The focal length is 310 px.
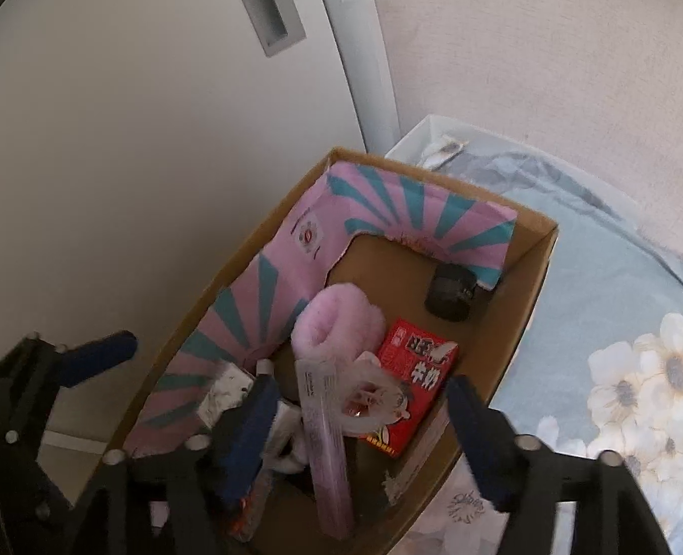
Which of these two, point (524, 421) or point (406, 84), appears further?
point (406, 84)

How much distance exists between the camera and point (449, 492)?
16.4cm

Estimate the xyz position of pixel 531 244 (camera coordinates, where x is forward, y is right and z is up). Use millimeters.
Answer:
(164, 116, 22)

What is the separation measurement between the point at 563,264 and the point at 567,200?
0.080 m

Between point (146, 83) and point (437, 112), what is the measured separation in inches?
12.60

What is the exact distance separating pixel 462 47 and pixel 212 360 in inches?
14.27

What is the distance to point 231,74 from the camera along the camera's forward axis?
253mm

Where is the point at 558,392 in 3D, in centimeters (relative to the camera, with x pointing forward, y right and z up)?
(17.5, 15.8, -8.3)

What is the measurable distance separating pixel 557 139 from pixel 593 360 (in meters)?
0.229

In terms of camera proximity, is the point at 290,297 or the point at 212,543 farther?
the point at 290,297

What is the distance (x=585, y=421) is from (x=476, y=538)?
11.6 cm

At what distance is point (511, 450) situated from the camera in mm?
64

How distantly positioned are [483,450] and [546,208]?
0.273 m

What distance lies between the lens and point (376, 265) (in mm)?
254

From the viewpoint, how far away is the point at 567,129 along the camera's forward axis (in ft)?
0.760

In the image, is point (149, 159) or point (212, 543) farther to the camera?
point (149, 159)

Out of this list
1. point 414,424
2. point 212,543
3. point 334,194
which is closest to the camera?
point 212,543

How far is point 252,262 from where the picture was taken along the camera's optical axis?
198mm

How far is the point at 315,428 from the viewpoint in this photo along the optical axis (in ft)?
0.506

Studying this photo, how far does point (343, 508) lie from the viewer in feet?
0.468

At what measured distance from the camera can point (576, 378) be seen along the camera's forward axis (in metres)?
0.174

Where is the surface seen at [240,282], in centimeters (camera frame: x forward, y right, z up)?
(19.4, -6.6, -0.2)

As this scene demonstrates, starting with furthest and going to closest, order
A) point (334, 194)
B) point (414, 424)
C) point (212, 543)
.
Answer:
1. point (334, 194)
2. point (414, 424)
3. point (212, 543)
